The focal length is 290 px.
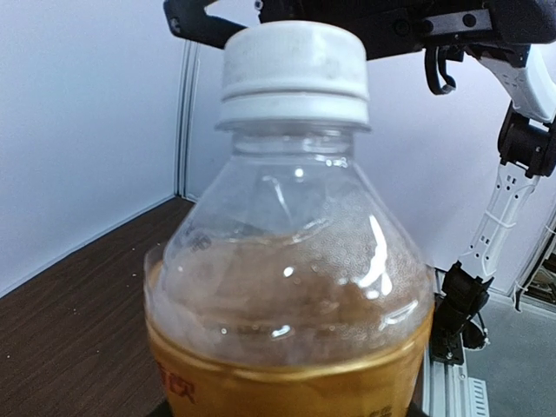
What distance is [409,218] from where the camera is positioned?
67.4cm

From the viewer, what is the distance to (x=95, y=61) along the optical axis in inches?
17.58

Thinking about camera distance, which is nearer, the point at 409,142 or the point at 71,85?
the point at 71,85

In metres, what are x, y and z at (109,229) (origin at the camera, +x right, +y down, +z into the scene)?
(-0.417, 0.028, 0.610)

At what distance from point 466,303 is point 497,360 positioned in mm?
172

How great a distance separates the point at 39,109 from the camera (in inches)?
14.46

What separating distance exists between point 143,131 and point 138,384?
57.5 centimetres

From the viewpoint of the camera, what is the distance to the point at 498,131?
0.522 metres

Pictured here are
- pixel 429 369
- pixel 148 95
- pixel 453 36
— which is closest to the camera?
pixel 453 36

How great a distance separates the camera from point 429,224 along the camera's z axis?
0.665 m

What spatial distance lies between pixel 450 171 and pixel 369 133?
0.693 ft

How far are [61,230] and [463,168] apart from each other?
89.6 centimetres

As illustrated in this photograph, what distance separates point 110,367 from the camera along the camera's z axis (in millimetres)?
321

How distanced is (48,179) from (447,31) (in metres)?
0.620

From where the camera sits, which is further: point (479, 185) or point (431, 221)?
point (431, 221)

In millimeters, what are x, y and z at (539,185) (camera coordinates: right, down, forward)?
(596, -76, 504)

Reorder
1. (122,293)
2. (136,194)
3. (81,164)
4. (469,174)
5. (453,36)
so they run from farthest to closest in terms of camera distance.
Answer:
(136,194) > (469,174) > (81,164) > (122,293) > (453,36)

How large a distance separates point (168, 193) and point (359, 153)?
55.1 centimetres

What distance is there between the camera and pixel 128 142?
61.3 cm

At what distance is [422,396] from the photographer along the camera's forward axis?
36.0 cm

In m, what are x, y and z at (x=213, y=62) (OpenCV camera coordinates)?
(-0.194, -0.418, 0.695)

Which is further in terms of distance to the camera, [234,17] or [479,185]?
[234,17]

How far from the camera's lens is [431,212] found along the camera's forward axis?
25.69 inches
